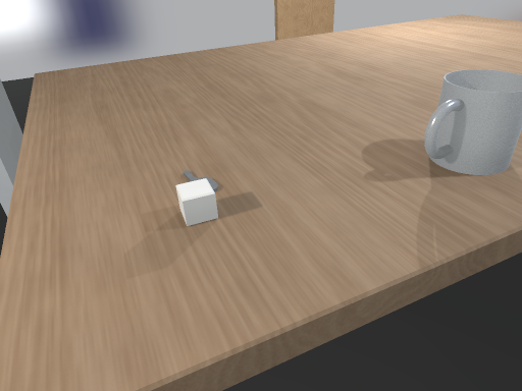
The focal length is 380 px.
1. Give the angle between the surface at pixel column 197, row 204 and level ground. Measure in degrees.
About 90 degrees.
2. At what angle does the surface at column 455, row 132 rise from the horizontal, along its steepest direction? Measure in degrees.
About 90 degrees.
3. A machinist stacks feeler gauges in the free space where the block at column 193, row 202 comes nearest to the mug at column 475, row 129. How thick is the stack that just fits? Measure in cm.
About 18.1 centimetres.
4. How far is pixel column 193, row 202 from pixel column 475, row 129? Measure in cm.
About 24.0 centimetres.
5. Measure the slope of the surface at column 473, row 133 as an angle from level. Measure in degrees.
About 90 degrees.
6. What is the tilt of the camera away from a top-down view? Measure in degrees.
About 58 degrees.
